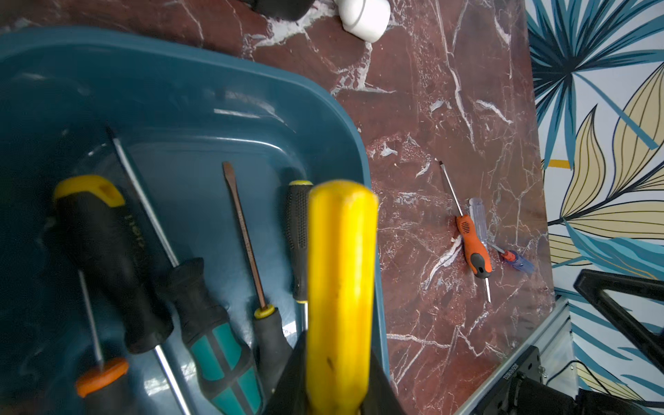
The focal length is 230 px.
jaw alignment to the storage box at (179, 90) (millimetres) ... left: 74 / up: 84
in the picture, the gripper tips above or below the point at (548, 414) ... above
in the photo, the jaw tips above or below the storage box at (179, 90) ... below
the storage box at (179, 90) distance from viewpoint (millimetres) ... 112
